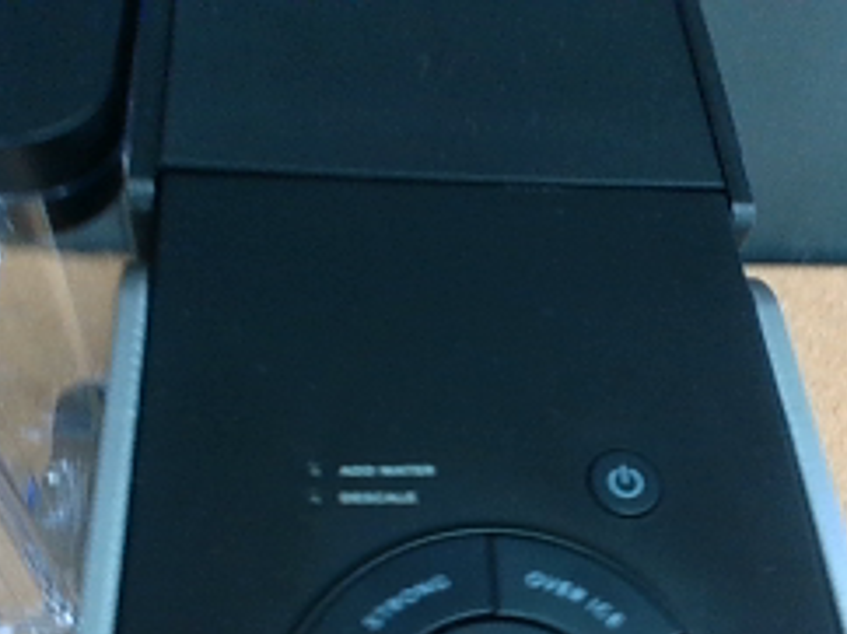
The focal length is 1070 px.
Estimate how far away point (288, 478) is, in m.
0.166
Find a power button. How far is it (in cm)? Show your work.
Location: (621, 481)
Endpoints: (593, 483), (659, 483)
Span in pixels = 659 - 593 = 66 px
Physical span ≈ 1.1 cm
Depth = focal length × physical span / span in pixels = 1070 × 1.1 / 66 = 17.8 cm
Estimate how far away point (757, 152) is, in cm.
56.5
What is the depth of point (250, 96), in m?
0.207
